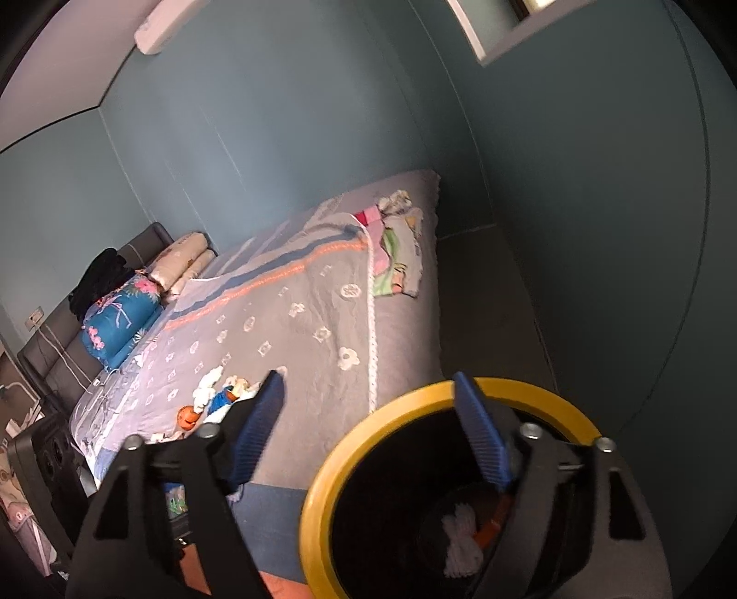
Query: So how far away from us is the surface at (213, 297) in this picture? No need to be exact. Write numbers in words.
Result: one thousand twenty-eight millimetres
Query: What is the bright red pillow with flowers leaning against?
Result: The flowered pillow is blue, not red.
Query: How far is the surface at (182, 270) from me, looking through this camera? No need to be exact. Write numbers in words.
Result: one thousand seven hundred sixteen millimetres
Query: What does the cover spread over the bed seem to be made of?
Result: It seems to be made of fabric.
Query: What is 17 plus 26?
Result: 17 plus 26 is 43.
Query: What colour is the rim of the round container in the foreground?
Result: The rim is yellow.
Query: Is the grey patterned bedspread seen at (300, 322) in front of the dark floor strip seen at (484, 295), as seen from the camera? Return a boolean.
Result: true
